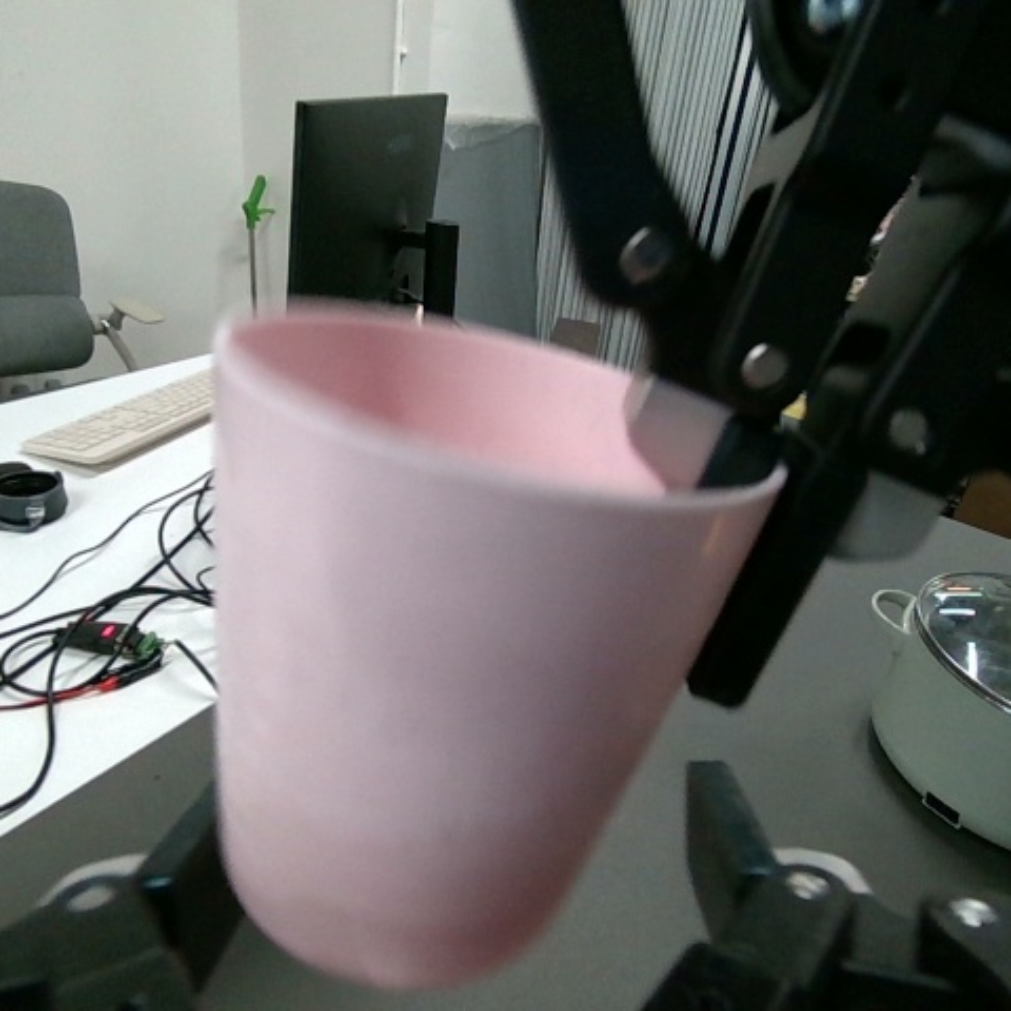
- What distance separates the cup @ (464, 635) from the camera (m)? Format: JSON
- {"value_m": 0.083}
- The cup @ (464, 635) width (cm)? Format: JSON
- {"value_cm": 5.7}
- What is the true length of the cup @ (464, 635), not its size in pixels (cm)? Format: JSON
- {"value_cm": 9.6}
